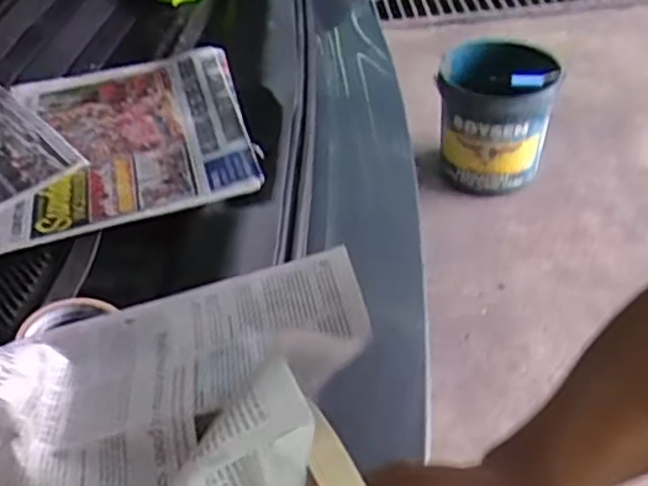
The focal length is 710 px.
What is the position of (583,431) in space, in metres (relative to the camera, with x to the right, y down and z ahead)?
(0.150, 0.109, 0.418)

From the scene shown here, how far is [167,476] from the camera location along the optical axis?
1.460 feet

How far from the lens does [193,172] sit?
73.5 centimetres

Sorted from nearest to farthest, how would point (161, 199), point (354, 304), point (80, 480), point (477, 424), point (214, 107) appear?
point (80, 480)
point (354, 304)
point (161, 199)
point (214, 107)
point (477, 424)

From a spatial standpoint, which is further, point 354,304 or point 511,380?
point 511,380

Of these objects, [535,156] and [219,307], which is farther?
[535,156]

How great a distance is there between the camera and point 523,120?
1829mm

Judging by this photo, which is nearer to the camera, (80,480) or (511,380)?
(80,480)

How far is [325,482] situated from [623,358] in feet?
0.765

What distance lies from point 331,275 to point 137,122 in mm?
383

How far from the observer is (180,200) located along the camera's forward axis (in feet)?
2.237

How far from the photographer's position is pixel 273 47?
1245 millimetres

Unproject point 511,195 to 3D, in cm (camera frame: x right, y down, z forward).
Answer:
(50.8, -12.9, 194.6)

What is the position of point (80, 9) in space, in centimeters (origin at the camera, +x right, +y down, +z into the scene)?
(-34.7, -33.4, 100.5)

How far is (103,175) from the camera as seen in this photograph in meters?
0.737

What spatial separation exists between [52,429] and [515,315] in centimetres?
135.8

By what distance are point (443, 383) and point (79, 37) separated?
0.958 meters

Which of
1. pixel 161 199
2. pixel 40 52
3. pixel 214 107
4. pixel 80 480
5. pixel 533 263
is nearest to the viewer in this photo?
pixel 80 480

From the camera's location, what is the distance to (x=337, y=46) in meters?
1.497

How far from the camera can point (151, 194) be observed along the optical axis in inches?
27.63

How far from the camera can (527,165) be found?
1.929 m

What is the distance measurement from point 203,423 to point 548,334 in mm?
1319

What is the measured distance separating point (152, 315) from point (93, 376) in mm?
66
